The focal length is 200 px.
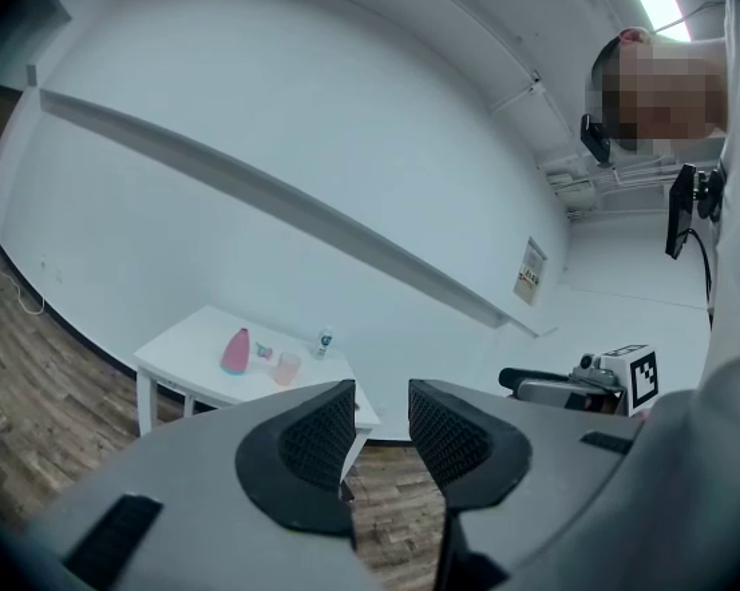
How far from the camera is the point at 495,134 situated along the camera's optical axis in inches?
48.04

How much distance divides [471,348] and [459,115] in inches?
75.70

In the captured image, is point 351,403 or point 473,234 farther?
point 473,234

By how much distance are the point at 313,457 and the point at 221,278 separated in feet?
3.964

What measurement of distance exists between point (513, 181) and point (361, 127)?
136.3cm

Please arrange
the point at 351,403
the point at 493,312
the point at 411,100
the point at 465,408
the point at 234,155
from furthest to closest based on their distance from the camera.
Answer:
the point at 493,312 → the point at 411,100 → the point at 234,155 → the point at 351,403 → the point at 465,408

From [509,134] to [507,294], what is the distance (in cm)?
149.3

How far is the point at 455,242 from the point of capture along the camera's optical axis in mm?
1236

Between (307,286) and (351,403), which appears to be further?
(307,286)

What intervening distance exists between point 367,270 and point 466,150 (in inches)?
45.01

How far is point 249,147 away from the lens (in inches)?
30.59

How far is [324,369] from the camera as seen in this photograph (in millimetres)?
926

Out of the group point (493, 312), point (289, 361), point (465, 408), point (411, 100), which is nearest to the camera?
point (465, 408)

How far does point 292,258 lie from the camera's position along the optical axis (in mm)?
1088

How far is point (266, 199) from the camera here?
3.249 feet

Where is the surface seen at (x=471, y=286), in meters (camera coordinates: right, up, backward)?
(0.724, 0.057, -1.334)

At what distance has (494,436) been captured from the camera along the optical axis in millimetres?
52

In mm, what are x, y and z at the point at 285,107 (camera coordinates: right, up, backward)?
(-468, 981, -782)

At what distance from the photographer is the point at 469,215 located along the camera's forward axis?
1.242m

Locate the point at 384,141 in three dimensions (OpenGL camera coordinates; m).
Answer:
(0.073, 0.895, -0.982)

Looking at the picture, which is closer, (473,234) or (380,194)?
(380,194)

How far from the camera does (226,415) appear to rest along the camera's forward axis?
0.069 meters

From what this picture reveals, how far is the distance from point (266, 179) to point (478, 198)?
1.387 meters
